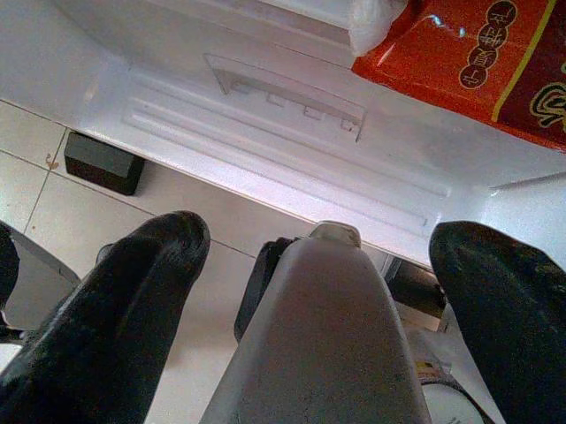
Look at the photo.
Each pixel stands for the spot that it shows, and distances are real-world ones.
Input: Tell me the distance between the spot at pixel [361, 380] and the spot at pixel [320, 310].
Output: 1.0 inches
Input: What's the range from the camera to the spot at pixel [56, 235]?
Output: About 24.9 inches from the camera.
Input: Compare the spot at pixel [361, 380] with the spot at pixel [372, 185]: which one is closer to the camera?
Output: the spot at pixel [361, 380]
